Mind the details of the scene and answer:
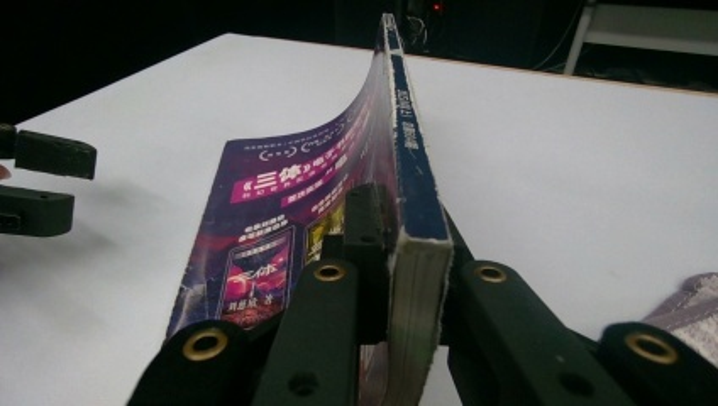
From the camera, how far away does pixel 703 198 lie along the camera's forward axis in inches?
9.25

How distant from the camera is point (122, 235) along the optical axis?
0.823 ft

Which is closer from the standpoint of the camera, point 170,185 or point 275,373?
point 275,373

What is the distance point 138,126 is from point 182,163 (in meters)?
0.103

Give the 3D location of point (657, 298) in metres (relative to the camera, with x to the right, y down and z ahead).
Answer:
(0.152, 0.049, 0.185)

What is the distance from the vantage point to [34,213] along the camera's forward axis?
0.585 ft

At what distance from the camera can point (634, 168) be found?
0.861 feet

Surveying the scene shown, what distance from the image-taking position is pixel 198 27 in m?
1.280

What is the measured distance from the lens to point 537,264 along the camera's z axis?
20.7 cm

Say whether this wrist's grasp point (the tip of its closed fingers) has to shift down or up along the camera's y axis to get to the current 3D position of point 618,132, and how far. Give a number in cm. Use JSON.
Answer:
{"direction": "up", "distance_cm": 6.3}

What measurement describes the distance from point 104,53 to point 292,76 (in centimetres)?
93.3

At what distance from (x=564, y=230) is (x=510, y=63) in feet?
5.147

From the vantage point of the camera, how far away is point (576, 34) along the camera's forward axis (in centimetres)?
149.4

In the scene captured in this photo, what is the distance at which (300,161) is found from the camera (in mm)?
282

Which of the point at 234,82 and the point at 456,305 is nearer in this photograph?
the point at 456,305

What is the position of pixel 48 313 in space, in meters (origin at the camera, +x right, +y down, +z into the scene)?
(-0.176, 0.063, 0.207)

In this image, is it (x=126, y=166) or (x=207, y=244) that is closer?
(x=207, y=244)

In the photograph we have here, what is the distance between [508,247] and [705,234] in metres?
0.115

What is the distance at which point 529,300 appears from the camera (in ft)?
0.210

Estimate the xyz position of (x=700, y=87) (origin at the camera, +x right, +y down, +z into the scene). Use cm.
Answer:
(147.7, -50.0, 158.2)

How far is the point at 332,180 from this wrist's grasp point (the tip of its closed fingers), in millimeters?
146

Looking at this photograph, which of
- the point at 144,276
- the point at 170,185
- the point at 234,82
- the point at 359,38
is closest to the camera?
the point at 144,276

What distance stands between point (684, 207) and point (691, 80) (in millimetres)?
1949

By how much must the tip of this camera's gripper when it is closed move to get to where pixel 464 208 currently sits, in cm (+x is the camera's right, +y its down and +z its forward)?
(6.2, -0.2, 13.3)

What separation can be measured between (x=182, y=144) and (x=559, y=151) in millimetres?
323

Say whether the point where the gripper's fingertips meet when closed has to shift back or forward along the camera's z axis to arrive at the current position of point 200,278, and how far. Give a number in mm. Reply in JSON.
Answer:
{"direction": "forward", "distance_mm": 95}

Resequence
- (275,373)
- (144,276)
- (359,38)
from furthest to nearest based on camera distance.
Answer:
(359,38), (144,276), (275,373)
